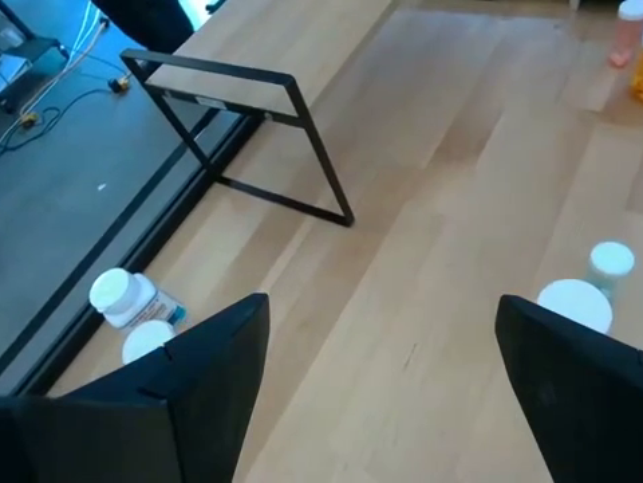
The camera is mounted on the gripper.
With respect to the gripper tips, the lateral displacement of the white bottle at pixel (126, 297) is 0.201 m left.
The forward offset of the white bottle at pixel (126, 297) from the gripper's fingertips along the approach axis is 0.244 m.
